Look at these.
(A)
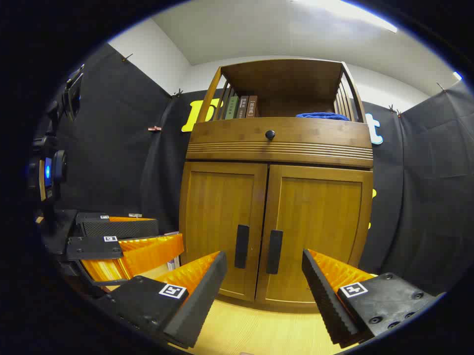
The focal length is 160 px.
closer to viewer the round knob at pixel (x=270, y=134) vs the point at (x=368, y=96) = round knob at pixel (x=270, y=134)
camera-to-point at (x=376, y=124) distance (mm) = 841
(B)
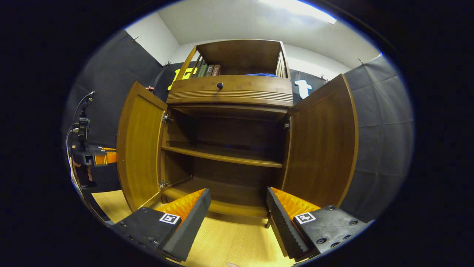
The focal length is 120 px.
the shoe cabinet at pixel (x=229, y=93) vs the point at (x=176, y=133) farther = point at (x=176, y=133)
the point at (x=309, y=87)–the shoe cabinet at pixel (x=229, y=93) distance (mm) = 1312
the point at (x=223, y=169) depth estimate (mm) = 918
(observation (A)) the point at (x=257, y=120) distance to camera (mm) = 309
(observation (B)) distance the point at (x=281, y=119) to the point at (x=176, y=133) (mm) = 612
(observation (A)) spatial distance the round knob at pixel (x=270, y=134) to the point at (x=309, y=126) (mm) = 78
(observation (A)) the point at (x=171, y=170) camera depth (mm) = 897
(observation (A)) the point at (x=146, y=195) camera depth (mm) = 904
